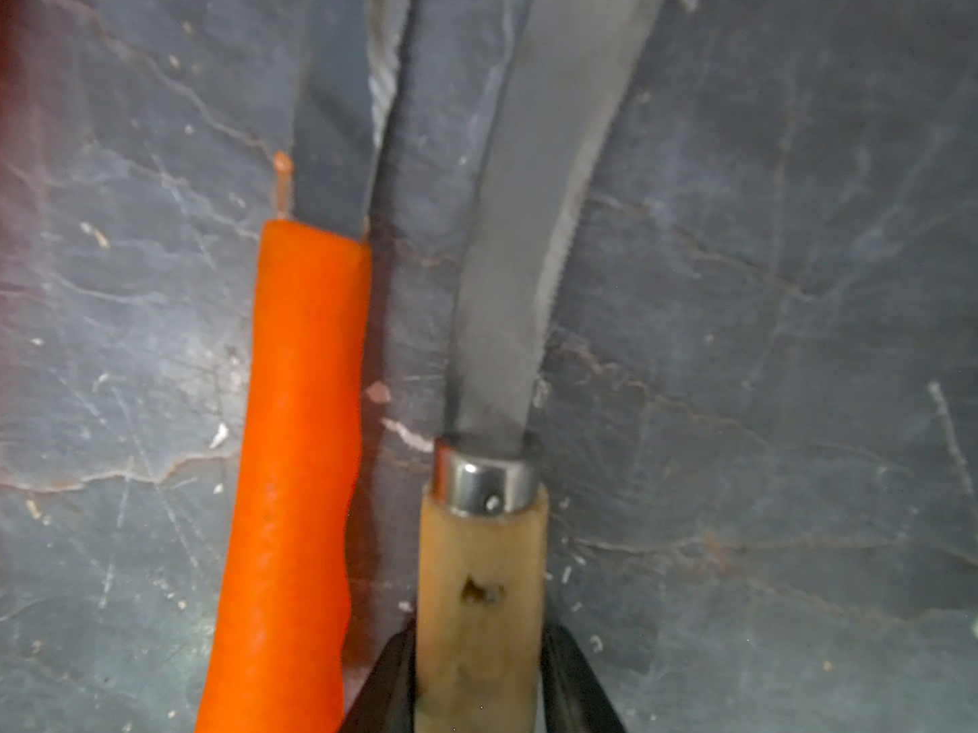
What's the z-distance of the wooden handle near x=482, y=563 from the camera?
A) 0.067 m
B) 0.042 m
A
Which way, and how far, should the hand shift sideways to be centered on the orange handle near x=271, y=701?
A) 0.038 m to the right
B) 0.038 m to the left
B
the move, not forward, that aims the claw at the wooden handle near x=482, y=563?
A) 0.001 m to the left / 0.037 m up
B) 0.001 m to the left / 0.037 m down
A
